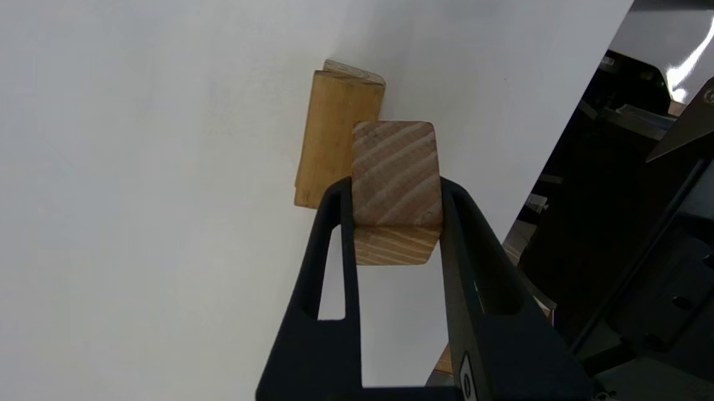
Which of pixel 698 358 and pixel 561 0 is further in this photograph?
pixel 698 358

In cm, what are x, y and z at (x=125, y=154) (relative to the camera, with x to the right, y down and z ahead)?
(-12.2, -2.4, 21.8)

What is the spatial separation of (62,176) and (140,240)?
5.2cm

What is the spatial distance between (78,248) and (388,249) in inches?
8.24

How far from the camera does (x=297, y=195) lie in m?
0.188

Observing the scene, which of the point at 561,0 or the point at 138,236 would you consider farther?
the point at 138,236

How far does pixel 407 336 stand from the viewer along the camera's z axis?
10.87 inches

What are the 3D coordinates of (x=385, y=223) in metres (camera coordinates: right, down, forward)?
(0.008, 0.006, 0.113)

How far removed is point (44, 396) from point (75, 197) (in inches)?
6.85

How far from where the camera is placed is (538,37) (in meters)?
0.195

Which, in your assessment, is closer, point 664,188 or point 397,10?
point 397,10

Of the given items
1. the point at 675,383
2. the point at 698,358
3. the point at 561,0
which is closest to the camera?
the point at 561,0

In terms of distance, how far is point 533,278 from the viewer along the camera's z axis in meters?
0.332

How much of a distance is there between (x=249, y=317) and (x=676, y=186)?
0.886 ft

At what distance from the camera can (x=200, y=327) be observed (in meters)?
0.269

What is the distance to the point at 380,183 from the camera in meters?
0.118

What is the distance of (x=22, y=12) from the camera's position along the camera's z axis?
189mm

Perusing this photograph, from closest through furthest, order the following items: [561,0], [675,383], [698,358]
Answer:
[561,0] < [698,358] < [675,383]

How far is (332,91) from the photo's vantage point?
0.168m

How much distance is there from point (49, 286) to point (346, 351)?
10.23 inches

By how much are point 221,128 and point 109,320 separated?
0.157 m

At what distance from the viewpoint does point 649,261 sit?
23.8cm

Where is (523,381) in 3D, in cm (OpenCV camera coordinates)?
(2.8, 3.0, 6.6)
